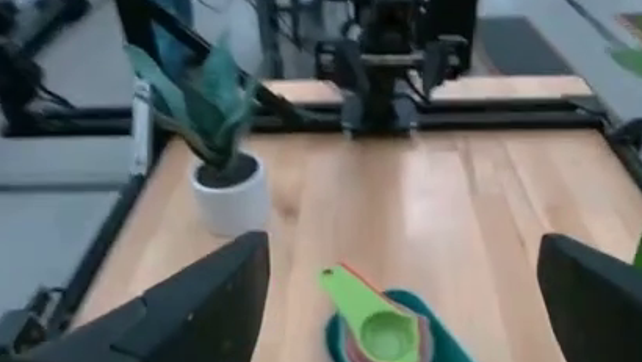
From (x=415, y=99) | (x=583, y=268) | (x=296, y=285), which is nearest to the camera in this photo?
(x=583, y=268)

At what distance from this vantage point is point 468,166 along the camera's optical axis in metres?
0.745

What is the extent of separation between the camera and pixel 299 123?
2.764 feet

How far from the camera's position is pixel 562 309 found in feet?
0.303

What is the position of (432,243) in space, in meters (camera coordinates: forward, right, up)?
(0.626, 0.141, -0.078)

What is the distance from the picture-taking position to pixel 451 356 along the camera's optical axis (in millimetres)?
456

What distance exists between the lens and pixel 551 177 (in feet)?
2.334

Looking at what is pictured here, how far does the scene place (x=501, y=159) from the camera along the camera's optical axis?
754 mm

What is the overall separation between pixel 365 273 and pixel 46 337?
340 millimetres

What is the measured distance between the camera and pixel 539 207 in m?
0.663

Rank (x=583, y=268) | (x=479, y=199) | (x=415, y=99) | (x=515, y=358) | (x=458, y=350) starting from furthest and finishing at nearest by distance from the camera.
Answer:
(x=415, y=99) > (x=479, y=199) > (x=515, y=358) > (x=458, y=350) > (x=583, y=268)

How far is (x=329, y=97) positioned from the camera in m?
0.924

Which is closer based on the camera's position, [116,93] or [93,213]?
[93,213]

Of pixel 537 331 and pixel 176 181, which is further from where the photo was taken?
pixel 176 181

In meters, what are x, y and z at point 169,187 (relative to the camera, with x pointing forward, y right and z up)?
(0.756, -0.218, -0.009)

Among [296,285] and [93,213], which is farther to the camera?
[93,213]

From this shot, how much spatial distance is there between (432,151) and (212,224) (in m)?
0.353

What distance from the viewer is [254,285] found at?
0.318ft

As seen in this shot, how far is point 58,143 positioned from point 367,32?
65.7 centimetres

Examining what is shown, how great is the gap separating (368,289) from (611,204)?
40.0cm

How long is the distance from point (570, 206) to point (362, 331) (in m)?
0.384

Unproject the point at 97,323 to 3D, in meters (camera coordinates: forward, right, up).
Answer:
(0.067, -0.028, -0.018)

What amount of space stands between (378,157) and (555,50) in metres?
2.640
